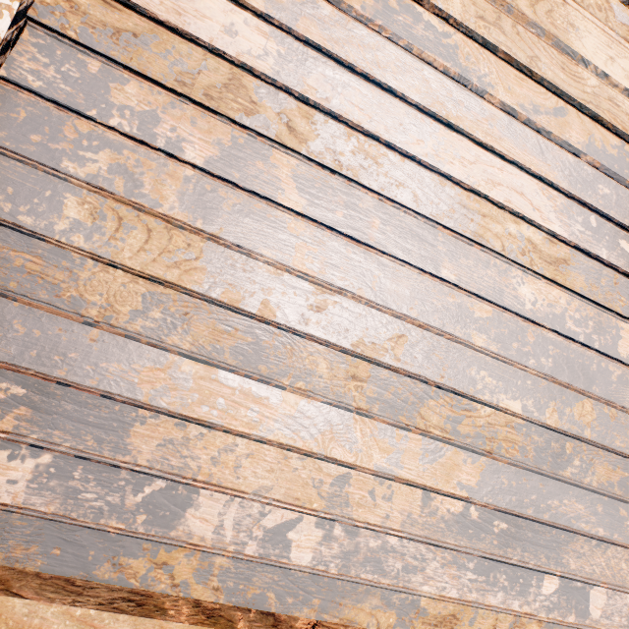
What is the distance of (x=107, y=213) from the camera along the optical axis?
1.08 metres

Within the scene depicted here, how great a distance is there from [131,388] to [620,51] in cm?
271

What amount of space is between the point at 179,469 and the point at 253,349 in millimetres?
493

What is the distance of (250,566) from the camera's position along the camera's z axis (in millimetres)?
1188

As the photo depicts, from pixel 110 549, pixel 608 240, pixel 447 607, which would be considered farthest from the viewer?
pixel 608 240

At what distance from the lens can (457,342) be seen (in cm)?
138

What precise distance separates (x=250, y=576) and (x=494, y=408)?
1.22 metres

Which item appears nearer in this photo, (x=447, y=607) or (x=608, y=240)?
(x=447, y=607)

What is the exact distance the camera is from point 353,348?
1.26 m

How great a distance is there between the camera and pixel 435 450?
4.46 ft

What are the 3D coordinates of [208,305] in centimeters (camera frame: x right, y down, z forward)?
(-39, -3, 116)

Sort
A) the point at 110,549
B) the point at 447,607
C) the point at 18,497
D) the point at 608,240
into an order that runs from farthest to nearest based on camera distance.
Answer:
the point at 608,240
the point at 447,607
the point at 110,549
the point at 18,497

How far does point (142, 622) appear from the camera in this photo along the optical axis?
39.6 inches

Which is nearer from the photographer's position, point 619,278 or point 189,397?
point 189,397

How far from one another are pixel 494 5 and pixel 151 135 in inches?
63.9

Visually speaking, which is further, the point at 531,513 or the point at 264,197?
the point at 531,513

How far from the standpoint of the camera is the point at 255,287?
1.18 m

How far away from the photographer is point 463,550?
1.37 metres

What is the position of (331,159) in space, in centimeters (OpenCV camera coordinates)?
(7, -61, 124)

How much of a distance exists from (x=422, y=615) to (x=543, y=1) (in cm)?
281

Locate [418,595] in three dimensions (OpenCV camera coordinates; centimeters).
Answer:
(44, 119, 133)

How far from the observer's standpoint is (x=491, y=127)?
141 cm

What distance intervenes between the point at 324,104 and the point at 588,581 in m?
2.49
